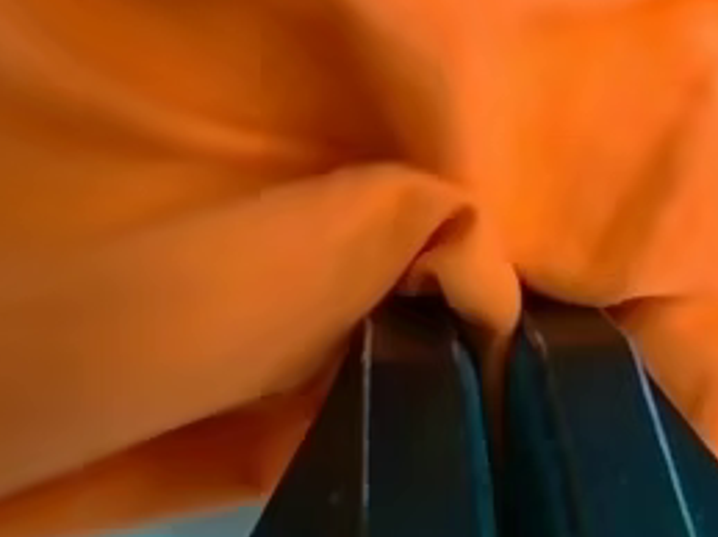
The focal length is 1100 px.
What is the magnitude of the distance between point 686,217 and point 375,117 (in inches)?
1.12

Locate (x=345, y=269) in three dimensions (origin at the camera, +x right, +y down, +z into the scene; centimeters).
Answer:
(-0.1, 0.0, 8.1)

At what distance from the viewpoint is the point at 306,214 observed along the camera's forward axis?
8.2cm

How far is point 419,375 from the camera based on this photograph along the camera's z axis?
7.3 cm

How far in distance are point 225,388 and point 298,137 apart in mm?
20

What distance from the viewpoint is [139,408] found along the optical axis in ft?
0.270

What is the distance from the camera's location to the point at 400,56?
0.083 metres

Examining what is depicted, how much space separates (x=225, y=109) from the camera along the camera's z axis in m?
0.086

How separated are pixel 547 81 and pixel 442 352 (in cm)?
2.8

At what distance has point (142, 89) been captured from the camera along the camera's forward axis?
85 millimetres

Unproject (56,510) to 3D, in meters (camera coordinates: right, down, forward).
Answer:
(-0.023, 0.019, 0.086)

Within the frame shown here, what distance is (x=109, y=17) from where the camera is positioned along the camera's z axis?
8.5 cm

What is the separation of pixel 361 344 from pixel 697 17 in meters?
0.046

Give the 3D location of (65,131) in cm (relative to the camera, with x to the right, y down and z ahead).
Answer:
(-2.2, -1.1, 8.5)

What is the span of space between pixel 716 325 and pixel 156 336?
0.048 m

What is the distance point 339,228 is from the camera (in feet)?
0.268

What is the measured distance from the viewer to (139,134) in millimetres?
85
